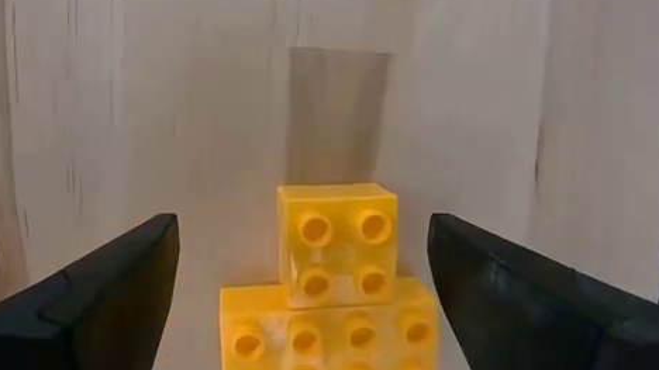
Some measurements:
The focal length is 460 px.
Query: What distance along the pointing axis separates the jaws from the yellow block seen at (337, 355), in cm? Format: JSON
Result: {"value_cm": 0.6}
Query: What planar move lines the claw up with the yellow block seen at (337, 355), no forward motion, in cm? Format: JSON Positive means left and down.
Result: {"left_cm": -1.0, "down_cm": 4.2}
